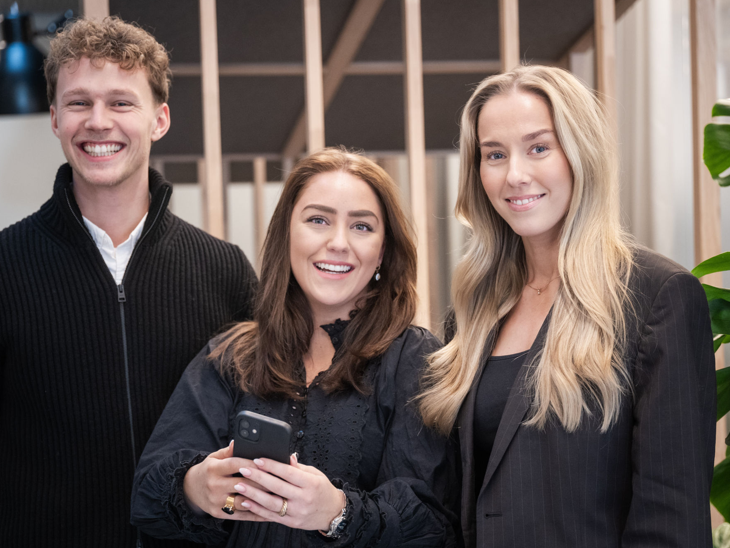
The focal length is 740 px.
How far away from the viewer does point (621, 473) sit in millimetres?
1322

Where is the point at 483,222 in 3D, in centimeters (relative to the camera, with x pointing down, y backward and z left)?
(-12, -167, -27)

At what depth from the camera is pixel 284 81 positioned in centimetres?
347

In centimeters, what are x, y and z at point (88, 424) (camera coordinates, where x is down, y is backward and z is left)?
(36, -177, 66)

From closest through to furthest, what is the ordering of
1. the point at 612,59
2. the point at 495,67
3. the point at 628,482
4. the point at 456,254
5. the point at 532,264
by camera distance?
the point at 628,482 → the point at 532,264 → the point at 612,59 → the point at 495,67 → the point at 456,254

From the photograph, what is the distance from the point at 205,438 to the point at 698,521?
97cm

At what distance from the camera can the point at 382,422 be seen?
1564 mm

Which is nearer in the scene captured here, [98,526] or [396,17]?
[98,526]

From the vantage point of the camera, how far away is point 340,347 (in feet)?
5.49

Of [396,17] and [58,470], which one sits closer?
[58,470]

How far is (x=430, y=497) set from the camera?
57.7 inches

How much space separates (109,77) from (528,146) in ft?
3.41

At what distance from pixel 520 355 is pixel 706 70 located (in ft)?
5.18

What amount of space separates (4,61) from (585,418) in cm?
326

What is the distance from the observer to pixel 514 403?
4.61 feet

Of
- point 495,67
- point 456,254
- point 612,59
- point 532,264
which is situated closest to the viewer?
point 532,264

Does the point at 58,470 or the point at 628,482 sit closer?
the point at 628,482

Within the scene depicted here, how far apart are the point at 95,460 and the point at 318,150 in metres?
0.94

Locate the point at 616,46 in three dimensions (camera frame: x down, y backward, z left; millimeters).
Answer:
(-1229, -3996, -1362)

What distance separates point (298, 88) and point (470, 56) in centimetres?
84

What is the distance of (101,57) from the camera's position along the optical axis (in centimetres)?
182

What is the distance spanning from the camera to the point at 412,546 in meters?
1.45

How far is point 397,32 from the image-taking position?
119 inches
